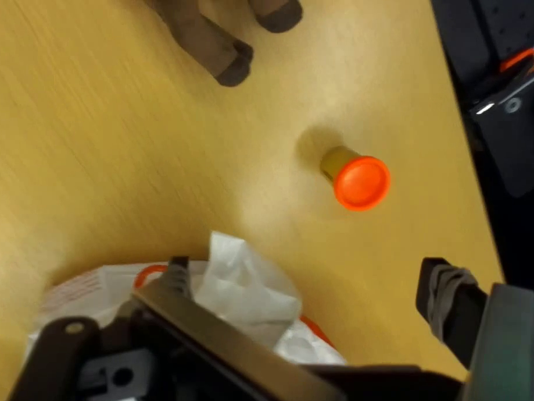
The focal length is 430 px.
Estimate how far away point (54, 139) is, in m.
0.365
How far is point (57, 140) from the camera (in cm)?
36.5
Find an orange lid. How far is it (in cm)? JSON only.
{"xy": [362, 184], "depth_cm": 38.2}
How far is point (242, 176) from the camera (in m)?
0.411
